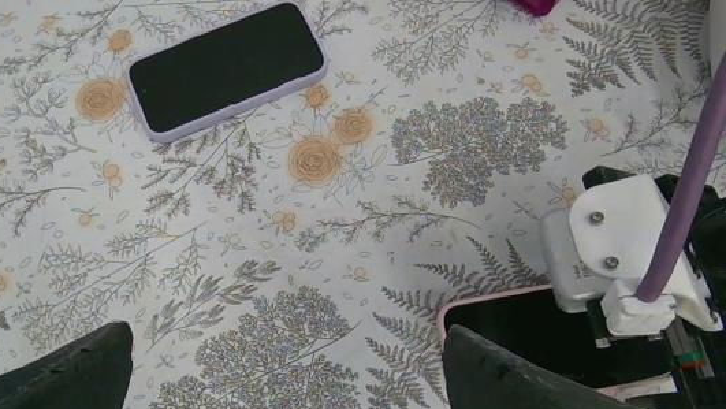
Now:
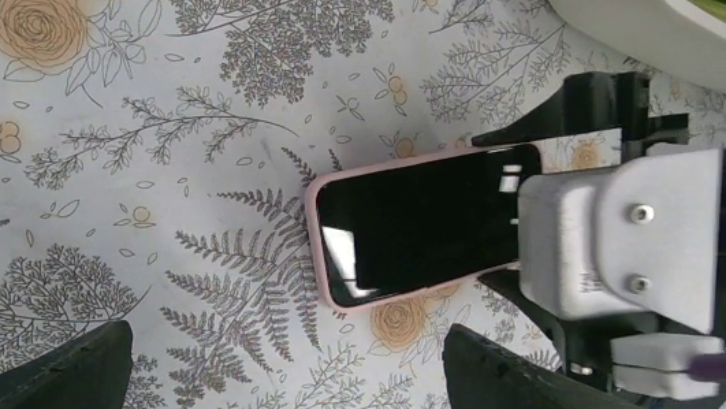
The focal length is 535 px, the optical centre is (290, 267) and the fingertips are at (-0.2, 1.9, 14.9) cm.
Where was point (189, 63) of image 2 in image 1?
[401, 181]
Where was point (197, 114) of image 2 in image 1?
[404, 211]
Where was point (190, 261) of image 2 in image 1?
[390, 308]
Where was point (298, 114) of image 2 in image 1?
[480, 213]
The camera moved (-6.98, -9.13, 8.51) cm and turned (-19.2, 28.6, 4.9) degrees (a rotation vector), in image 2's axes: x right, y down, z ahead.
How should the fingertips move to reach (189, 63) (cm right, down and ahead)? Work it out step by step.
In image 1: (401, 181)
Lens distortion: small
With the camera's turn undone = (401, 181) rotated by (19.2, -28.6, -4.9) degrees = (104, -29)
Parallax in y = -29 - 63 = -92 px
Pixels from centre = -29 - 267 = -296 px
Depth = (focal length * move down - pixels from centre * move ahead) / parallax = (535 * (-9.13) - (-296) * 8.51) / (-92) = (-4884.55 - (-2518.96)) / (-92) = -2365.59 / (-92) = 25.7 cm
Right of the camera = (x - centre x) * depth / focal length = (189 - 290) * 25.7 / 535 = -4.9 cm
Down from the camera = (y - centre y) * depth / focal length = (63 - 267) * 25.7 / 535 = -9.8 cm
From the fingertips = (right, down, depth) - fingertips = (-4.9, -9.8, 25.7) - (-0.2, 1.9, 14.9) = (-4.7, -11.7, 10.8) cm
Is that point where the fingertips would close? no
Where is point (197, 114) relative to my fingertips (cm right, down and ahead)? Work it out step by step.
In image 1: (404, 211)
Lens distortion: small
With the camera's turn undone = (404, 211) rotated by (19.2, -28.6, -4.9) degrees = (111, 9)
Parallax in y = 9 - 114 = -105 px
Pixels from centre = 9 - 267 = -258 px
Depth = (focal length * move down - pixels from centre * move ahead) / parallax = (535 * (-9.13) - (-258) * 8.51) / (-105) = (-4884.55 - (-2195.58)) / (-105) = -2688.97 / (-105) = 25.6 cm
Right of the camera = (x - centre x) * depth / focal length = (197 - 290) * 25.6 / 535 = -4.5 cm
Down from the camera = (y - centre y) * depth / focal length = (114 - 267) * 25.6 / 535 = -7.3 cm
From the fingertips = (right, down, depth) - fingertips = (-4.5, -7.3, 25.6) - (-0.2, 1.9, 14.9) = (-4.3, -9.2, 10.7) cm
Is that point where the fingertips would close? no
